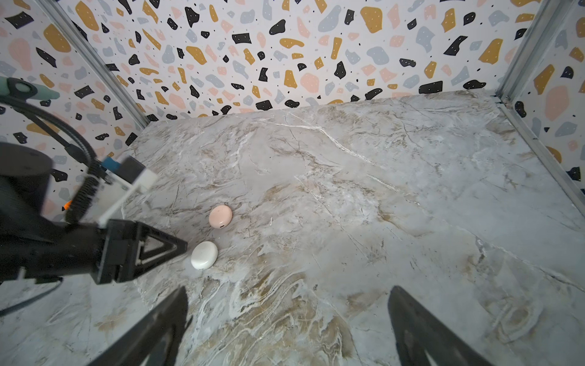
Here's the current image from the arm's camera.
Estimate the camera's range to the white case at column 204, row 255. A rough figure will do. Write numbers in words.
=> thirty-nine centimetres
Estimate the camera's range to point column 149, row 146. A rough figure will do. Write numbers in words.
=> seventy-one centimetres
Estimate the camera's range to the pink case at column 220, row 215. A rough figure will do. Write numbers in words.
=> forty-three centimetres
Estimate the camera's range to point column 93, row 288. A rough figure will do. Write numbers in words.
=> forty-one centimetres
